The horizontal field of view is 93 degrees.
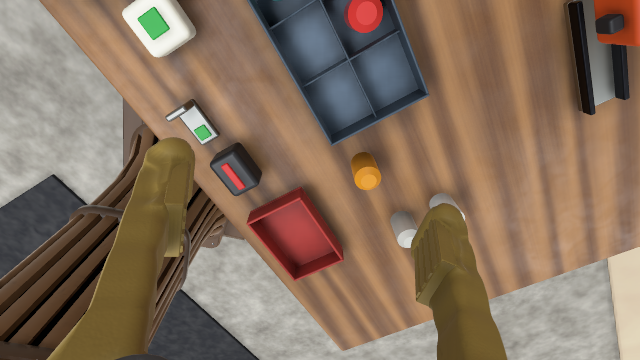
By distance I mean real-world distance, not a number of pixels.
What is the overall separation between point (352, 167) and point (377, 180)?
0.041 metres

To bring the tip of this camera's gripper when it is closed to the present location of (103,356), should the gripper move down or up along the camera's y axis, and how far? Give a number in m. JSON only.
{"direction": "down", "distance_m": 0.022}

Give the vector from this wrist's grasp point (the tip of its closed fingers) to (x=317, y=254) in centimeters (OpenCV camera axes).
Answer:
(-0.1, 10.6, 33.3)

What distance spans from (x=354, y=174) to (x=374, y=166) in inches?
1.01

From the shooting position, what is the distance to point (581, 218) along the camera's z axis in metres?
0.452

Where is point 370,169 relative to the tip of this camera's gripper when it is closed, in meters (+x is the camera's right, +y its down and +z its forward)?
(0.062, -0.021, 0.220)

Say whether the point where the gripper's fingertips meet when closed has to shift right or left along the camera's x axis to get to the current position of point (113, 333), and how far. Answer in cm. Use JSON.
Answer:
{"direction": "left", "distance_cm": 3.5}

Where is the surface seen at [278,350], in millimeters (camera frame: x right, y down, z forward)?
(-246, 1010, 1807)

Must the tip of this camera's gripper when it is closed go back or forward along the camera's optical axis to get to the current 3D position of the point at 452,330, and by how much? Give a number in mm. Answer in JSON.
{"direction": "back", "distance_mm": 48}

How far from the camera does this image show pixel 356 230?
0.455 metres

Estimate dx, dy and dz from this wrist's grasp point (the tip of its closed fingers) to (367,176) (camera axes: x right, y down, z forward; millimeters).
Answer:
(58, -13, 219)

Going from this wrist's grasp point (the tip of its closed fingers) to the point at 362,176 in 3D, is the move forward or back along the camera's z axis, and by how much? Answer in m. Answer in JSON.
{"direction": "forward", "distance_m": 0.220}

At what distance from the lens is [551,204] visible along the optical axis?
17.29 inches

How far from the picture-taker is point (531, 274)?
0.505m

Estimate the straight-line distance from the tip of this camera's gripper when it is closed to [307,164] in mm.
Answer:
268

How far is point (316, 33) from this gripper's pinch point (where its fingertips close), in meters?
0.249

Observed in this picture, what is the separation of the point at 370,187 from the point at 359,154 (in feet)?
0.167

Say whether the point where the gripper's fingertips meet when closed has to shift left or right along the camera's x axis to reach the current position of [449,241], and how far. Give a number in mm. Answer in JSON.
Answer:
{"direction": "right", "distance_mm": 52}

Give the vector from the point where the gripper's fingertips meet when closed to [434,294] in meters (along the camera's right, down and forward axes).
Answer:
(0.044, 0.032, -0.027)

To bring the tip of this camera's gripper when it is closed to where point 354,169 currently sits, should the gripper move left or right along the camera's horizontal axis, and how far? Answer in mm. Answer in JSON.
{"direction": "right", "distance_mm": 45}
